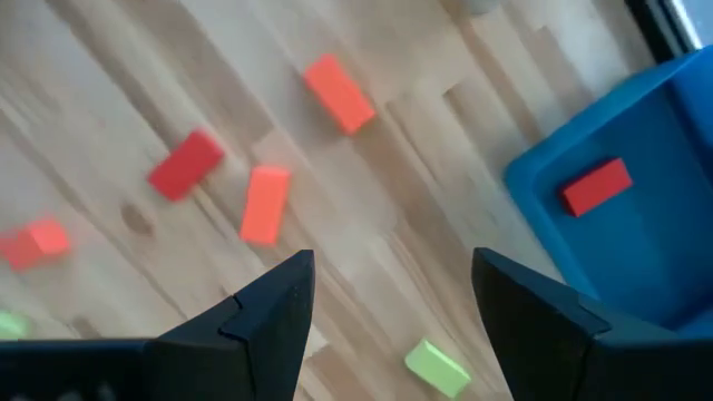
If a vertical crop line were drawn between the red block at x=605, y=182 and the orange block at x=269, y=188, which side, right or left, should you keep to retain the red block at x=605, y=182?
right

Cropping away the upper part of the picture bit by bit, which of the orange block at x=269, y=188 or the green block at x=13, y=323 is the last to remain?
the green block

Which of the orange block at x=269, y=188 or the yellow-green block at x=429, y=363 leaves more empty space between itself and the top of the image?
the yellow-green block

If the green block at x=13, y=323 were pushed farther away from the gripper in the camera view, which side of the gripper would it end up on, right or left?
left

If the green block at x=13, y=323 were pushed directly away from the yellow-green block at x=429, y=363, would it move to the right or left in the image?
left

If paper is unrolled rightward across the image from beyond both, which of the orange block at x=269, y=188 or the red block at x=605, y=182 vanishes under it second?
the red block

